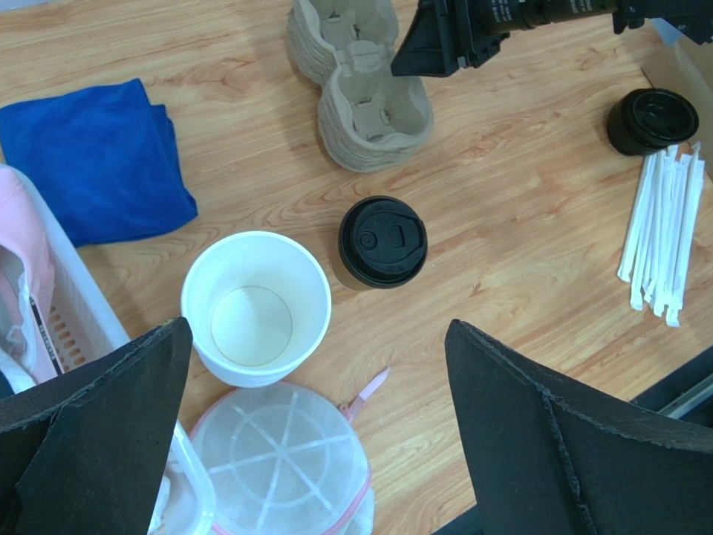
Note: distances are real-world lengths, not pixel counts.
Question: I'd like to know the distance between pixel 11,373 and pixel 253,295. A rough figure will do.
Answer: Pixel 11,373 and pixel 253,295 sit about 211 millimetres from each other.

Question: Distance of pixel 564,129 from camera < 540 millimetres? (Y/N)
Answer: N

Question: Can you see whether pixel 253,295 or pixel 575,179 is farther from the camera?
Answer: Of pixel 253,295 and pixel 575,179, the one sitting further away is pixel 575,179.

